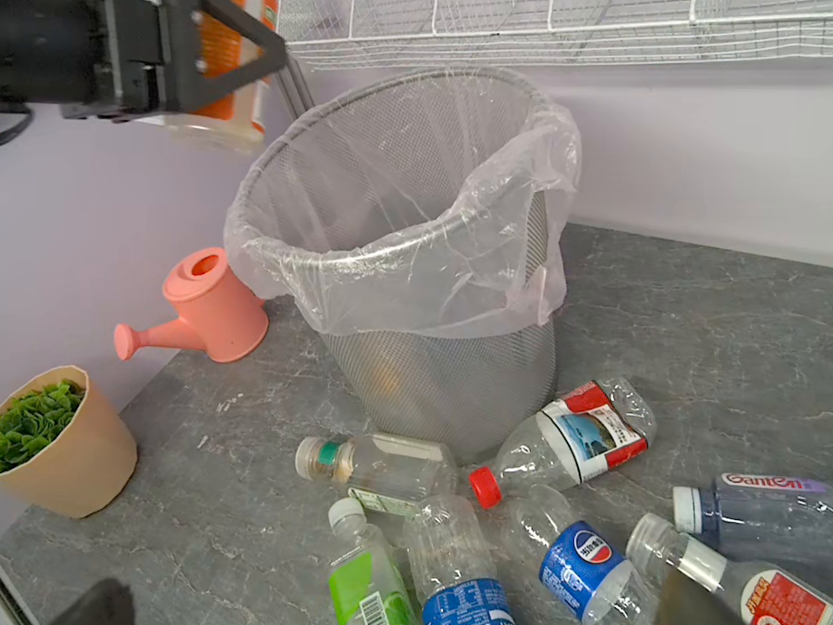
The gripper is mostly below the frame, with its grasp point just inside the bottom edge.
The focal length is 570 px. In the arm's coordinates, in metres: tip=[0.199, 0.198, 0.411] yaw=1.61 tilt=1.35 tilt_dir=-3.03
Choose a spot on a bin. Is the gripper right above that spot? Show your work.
Bin: pixel (408, 256)
Spot straight below the gripper: below the image
Gap right in the image ≈ -0.025 m
Gap up in the image ≈ 0.257 m
Image right, in the arm's axes = (cos(yaw), sin(yaw)) = (cos(1.61), sin(1.61)) = (-0.039, 0.999)
Image up, in the arm's axes = (-sin(yaw), cos(yaw)) = (-0.999, -0.039)
Move = gap right × image right + gap up × image up = -0.025 × (-0.039, 0.999) + 0.257 × (-0.999, -0.039) = (-0.256, -0.035) m
New position = tip + move = (0.199, 0.198) + (-0.256, -0.035) = (-0.057, 0.163) m
Length of the move = √((-0.256)² + (-0.035)²) = 0.258 m
Lined up (within 0.02 m)? 0.258 ≥ 0.02, so no
